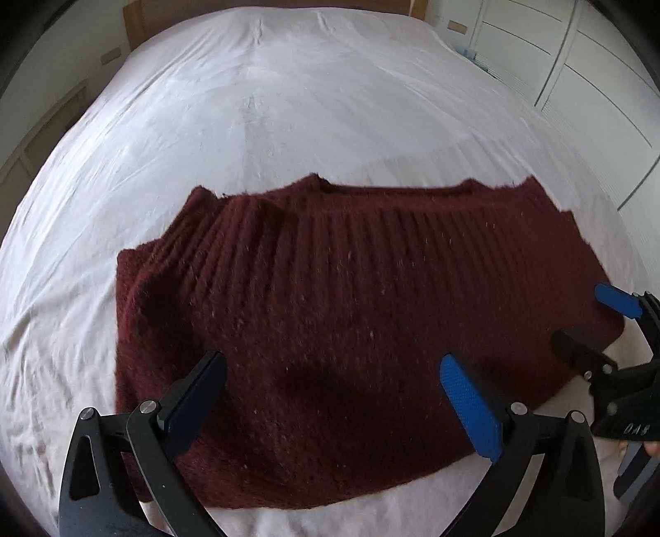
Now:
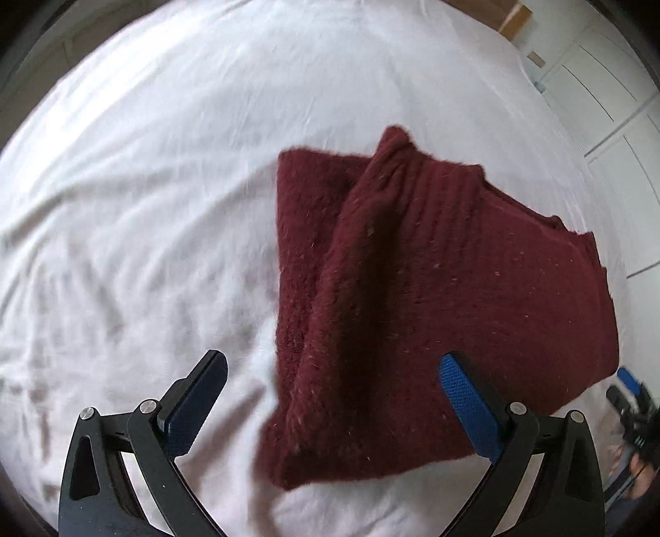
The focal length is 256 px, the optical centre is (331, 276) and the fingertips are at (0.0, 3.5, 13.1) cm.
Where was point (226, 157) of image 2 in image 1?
[104, 266]
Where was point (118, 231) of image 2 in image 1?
[60, 335]
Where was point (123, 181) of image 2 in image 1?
[57, 299]
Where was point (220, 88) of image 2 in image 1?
[104, 204]
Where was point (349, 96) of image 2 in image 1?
[192, 168]
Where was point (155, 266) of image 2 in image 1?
[78, 355]
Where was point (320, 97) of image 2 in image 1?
[168, 181]
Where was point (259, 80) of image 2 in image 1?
[129, 183]
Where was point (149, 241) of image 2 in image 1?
[75, 339]
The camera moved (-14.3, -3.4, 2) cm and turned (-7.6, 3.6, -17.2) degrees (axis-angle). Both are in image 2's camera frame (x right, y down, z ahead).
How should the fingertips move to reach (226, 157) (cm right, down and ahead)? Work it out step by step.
In image 1: (104, 266)
Lens distortion: too large to triangulate
Depth ≈ 18.6 cm
Right of the camera ≈ -8.9 cm
Down from the camera ≈ -10.1 cm
From the fingertips = (right, down, depth) − fingertips = (-8.9, -10.1, 18.6) − (0.0, 3.5, 13.1) = (-8.9, -13.6, 5.5) cm
Between the fingers? no
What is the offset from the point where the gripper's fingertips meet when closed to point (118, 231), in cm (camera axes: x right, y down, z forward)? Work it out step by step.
In image 1: (60, 335)
Lens distortion: too large to triangulate
Depth ≈ 15.2 cm
Right of the camera ≈ -17.5 cm
Down from the camera ≈ -3.7 cm
From the fingertips = (right, down, depth) − fingertips = (-17.5, -3.7, 15.2) − (0.0, 3.5, 13.1) = (-17.5, -7.2, 2.1) cm
Between the fingers? no
